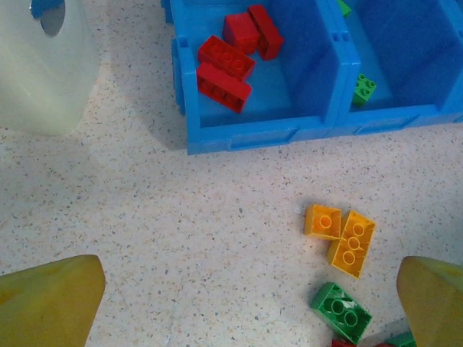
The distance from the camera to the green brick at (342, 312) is 282 millimeters.
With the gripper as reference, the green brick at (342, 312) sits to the right.
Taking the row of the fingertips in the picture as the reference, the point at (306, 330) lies below it.
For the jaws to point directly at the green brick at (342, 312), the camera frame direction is down.
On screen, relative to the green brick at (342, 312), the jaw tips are higher.
